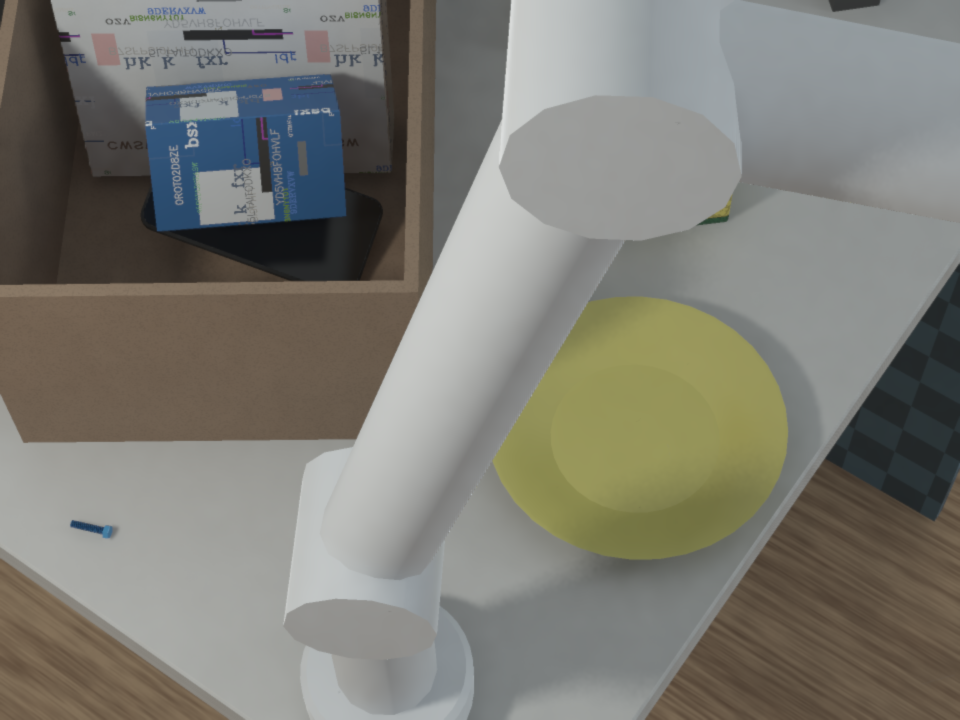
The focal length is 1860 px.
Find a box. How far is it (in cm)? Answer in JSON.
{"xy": [245, 152], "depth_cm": 114.7}
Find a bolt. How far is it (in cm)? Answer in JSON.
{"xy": [93, 528], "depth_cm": 115.2}
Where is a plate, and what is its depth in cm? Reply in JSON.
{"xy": [647, 432], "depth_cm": 118.1}
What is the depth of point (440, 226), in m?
1.272
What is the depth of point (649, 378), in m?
1.202
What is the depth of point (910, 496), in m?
2.173
